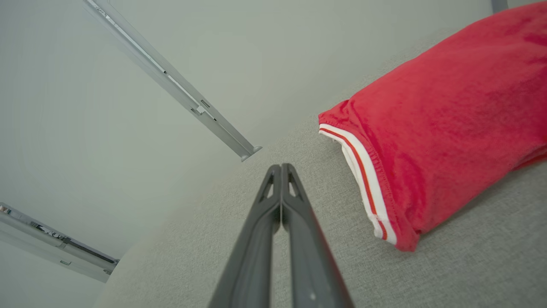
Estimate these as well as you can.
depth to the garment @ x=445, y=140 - 159 millimeters
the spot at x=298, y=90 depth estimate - 742 millimeters
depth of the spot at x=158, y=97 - 725 millimeters
